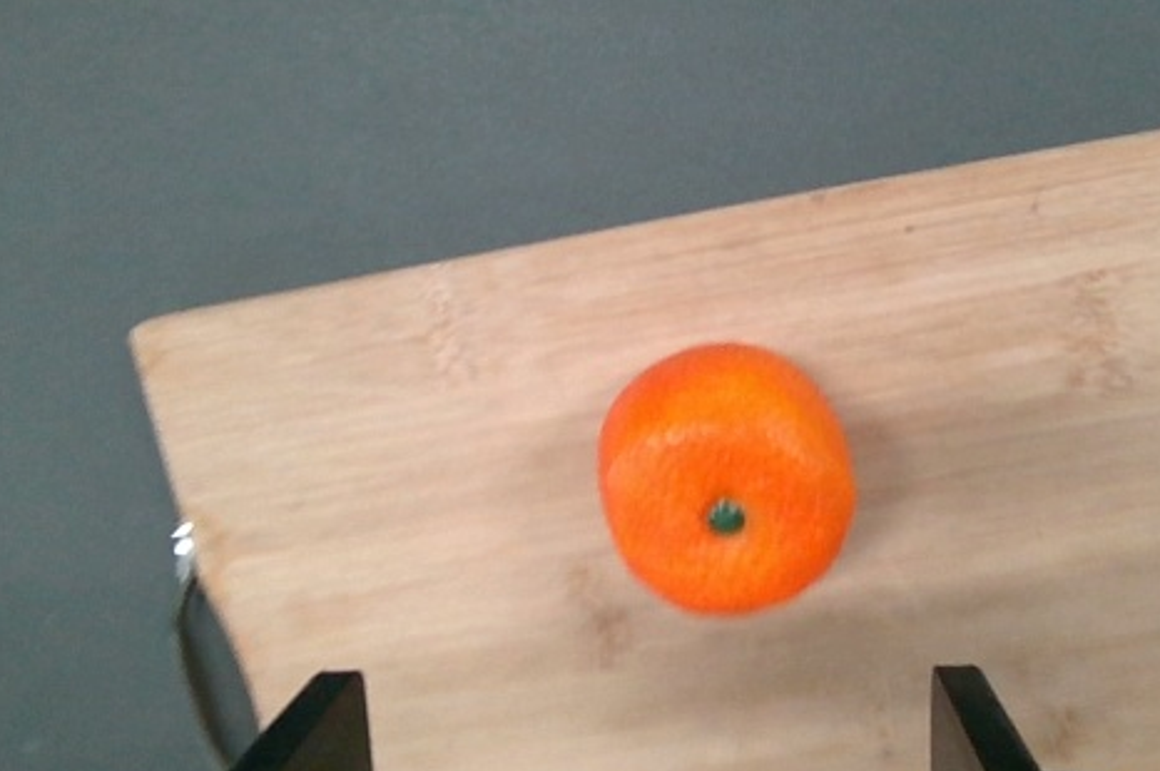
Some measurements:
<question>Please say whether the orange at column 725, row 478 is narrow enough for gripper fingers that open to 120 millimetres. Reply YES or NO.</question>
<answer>YES</answer>
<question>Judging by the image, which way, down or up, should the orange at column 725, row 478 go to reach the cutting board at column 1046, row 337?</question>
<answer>up</answer>
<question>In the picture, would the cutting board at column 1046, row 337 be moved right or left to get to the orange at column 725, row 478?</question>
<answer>left</answer>
